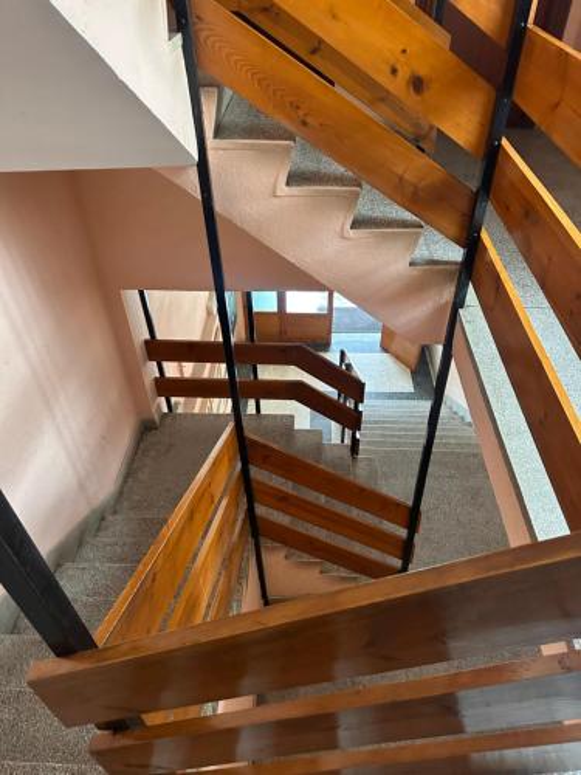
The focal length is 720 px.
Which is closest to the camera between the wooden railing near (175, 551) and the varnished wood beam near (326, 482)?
It looks like the wooden railing is nearer.
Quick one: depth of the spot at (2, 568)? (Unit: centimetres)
Roughly 207.4 centimetres from the viewpoint.
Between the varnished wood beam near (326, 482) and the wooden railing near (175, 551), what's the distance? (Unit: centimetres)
Approximately 182.3 centimetres.
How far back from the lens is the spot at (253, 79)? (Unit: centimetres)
296.6 centimetres.
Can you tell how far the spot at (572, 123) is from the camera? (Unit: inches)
About 97.9 inches.
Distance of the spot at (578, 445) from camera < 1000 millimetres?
Nope.
